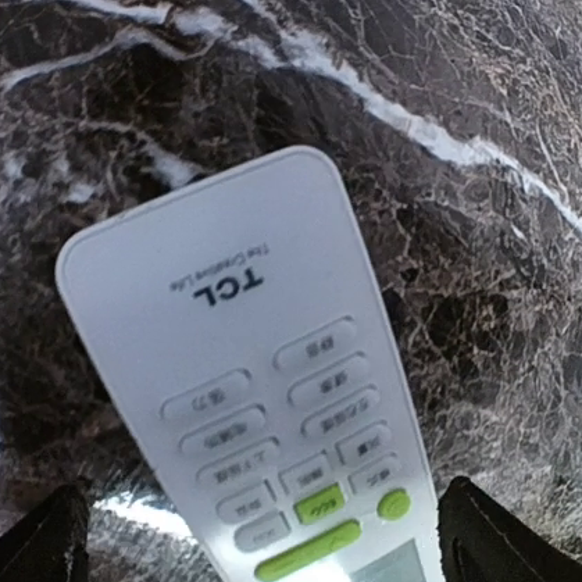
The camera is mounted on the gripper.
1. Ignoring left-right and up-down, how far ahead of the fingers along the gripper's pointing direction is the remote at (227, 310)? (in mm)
about 10 millimetres
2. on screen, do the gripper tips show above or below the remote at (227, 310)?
below
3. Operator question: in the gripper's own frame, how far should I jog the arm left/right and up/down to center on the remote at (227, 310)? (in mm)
7 millimetres left; 45 millimetres up
